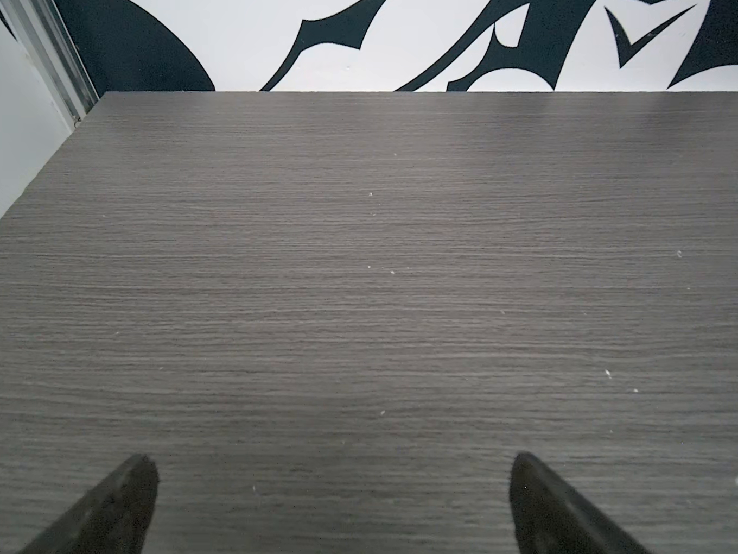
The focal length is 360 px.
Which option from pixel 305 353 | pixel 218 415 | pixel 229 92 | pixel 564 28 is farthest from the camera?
pixel 564 28

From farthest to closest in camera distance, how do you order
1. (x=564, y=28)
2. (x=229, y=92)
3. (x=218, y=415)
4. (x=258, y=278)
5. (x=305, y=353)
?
(x=564, y=28), (x=229, y=92), (x=258, y=278), (x=305, y=353), (x=218, y=415)

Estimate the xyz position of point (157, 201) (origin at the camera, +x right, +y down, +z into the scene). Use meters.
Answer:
(-0.166, -0.056, 0.265)

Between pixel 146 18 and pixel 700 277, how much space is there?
52.4 cm

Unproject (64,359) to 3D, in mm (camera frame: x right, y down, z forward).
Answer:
(-166, 42, 180)

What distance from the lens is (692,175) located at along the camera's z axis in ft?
1.06

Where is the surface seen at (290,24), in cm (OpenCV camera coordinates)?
(-8.6, -25.5, 38.0)

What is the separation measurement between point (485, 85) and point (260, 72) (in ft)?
0.86

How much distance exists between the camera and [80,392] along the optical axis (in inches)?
6.68

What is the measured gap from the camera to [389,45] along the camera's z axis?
1.326 feet

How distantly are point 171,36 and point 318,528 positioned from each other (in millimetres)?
456

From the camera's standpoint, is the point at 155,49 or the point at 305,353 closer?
the point at 305,353

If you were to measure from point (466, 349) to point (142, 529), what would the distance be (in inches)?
6.34

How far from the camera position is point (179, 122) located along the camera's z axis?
0.34m

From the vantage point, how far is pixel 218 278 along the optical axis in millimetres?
222

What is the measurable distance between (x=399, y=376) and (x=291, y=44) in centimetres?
36.7

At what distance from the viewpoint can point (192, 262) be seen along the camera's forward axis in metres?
0.23

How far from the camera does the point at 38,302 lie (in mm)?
201

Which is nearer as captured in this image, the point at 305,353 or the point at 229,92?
the point at 305,353

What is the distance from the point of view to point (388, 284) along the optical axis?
8.97 inches

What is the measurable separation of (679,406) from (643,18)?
1.319 feet

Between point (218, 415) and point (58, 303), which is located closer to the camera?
point (218, 415)

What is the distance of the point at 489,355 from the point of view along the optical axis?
20.2cm
